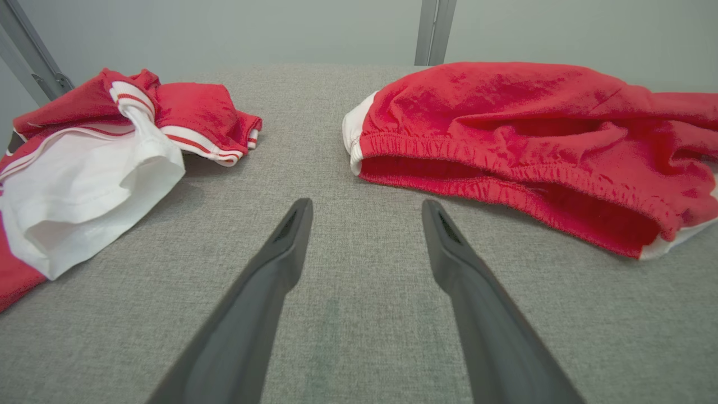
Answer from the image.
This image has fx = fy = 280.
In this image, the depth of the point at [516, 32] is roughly 24.4 inches.
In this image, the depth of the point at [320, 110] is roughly 10.7 inches.
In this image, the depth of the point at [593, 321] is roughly 5.4 inches.
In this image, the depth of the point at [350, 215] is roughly 7.0 inches.
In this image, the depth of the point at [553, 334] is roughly 5.3 inches.
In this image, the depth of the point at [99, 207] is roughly 6.3 inches.
